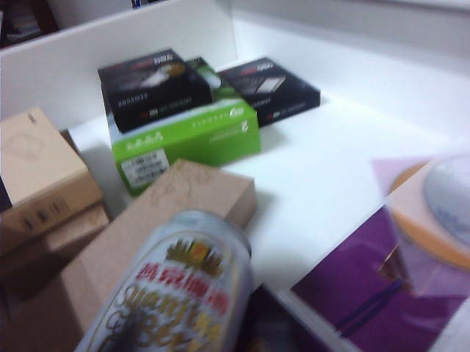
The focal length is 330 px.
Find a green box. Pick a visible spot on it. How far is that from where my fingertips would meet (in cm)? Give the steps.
Where the fingertips would meet: pixel (208, 304), depth ≈ 9.6 cm
Green box: pixel (192, 140), depth ≈ 31.2 cm
Forward = object depth − fingertip depth = 31.2 − 9.6 = 21.6 cm
Right of the fingertips ≈ -3.5 cm
Down from the fingertips ≈ -7.0 cm
Total distance = √(forward² + right² + down²) = √(21.6² + (-3.5)² + (-7.0)²) = 23.0 cm
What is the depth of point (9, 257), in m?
0.25
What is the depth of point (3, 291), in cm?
24.3
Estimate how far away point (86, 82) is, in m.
0.43
